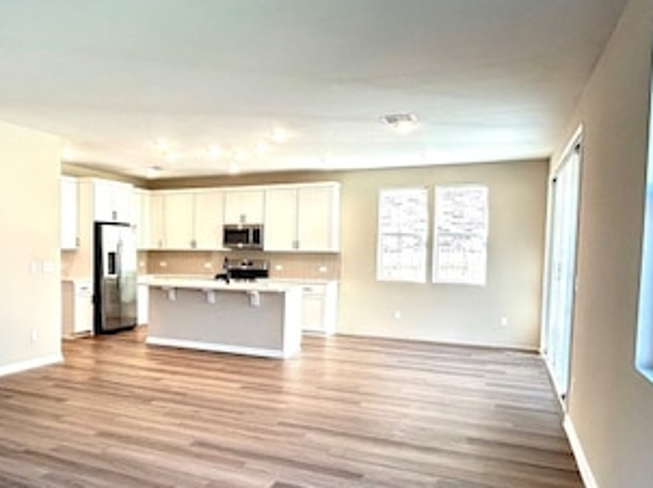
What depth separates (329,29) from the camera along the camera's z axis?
135 inches

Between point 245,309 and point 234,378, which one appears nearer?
point 234,378

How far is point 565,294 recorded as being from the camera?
6.22 m

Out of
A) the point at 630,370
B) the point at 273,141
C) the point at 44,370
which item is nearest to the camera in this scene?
the point at 630,370

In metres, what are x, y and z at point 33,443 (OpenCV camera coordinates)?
(-1.97, 1.35, 3.55)

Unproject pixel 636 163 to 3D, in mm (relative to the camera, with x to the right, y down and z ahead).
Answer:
(1290, -335, 2979)

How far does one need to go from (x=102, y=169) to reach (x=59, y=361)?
12.3 feet

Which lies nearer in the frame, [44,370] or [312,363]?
[44,370]

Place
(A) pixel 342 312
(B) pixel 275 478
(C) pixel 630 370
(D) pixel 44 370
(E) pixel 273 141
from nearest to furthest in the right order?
(C) pixel 630 370, (B) pixel 275 478, (D) pixel 44 370, (E) pixel 273 141, (A) pixel 342 312

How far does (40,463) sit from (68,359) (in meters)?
3.28

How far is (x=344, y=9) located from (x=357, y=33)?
36 centimetres

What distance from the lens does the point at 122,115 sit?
5.22m

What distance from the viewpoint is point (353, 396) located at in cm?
546

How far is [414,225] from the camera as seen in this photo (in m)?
9.11

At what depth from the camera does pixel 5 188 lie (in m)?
5.40

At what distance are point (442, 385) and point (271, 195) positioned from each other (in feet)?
14.5

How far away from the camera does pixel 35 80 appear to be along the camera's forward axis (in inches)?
159

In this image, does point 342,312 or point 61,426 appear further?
point 342,312

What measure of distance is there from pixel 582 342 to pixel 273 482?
2385 millimetres

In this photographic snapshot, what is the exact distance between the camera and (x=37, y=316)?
590 cm

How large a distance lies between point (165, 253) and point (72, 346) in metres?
3.29

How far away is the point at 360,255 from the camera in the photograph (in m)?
9.30

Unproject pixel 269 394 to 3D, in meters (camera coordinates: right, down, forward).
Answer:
(-0.56, 1.39, 5.33)
